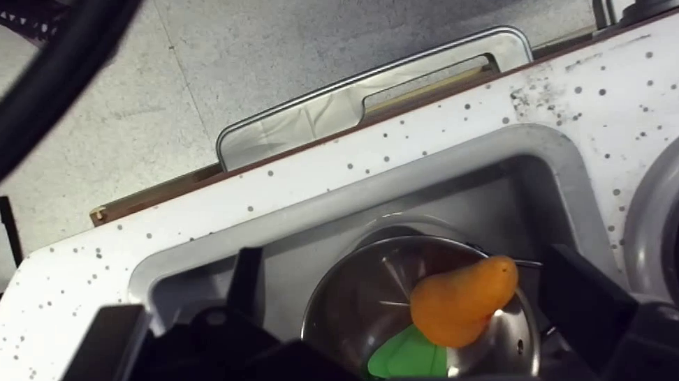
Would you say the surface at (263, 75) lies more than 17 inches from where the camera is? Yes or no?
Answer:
yes
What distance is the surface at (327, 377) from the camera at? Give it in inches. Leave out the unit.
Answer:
3
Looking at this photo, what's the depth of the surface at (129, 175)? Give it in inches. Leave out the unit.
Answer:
36
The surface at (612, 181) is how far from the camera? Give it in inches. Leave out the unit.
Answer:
10
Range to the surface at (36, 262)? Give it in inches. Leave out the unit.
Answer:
13
